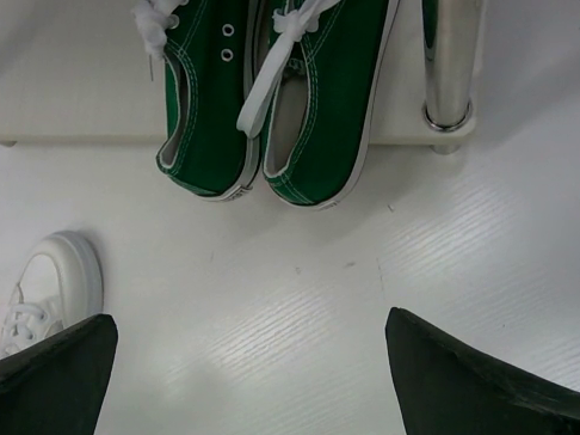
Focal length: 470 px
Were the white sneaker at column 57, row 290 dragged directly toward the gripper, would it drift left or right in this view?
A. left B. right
B
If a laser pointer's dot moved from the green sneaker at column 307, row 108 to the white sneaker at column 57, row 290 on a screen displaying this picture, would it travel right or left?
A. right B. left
B
